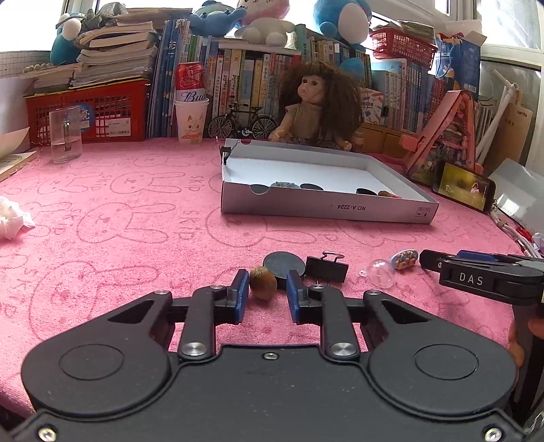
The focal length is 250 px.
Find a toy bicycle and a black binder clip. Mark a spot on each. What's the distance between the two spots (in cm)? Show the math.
Toy bicycle: at (227, 124), depth ≈ 58.2 cm
Black binder clip: at (318, 267), depth ≈ 19.4 cm
Offset in the image plane ≈ 29.4 cm
Depth offset = 58.2 - 19.4 = 38.8 cm
Straight-line distance = √(offset in the image plane² + depth offset²) = √(29.4² + 38.8²) = 48.7 cm
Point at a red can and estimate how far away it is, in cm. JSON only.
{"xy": [189, 74], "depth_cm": 44.4}
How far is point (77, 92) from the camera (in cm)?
42.5
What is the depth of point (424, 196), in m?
0.343
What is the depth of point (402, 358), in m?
0.051
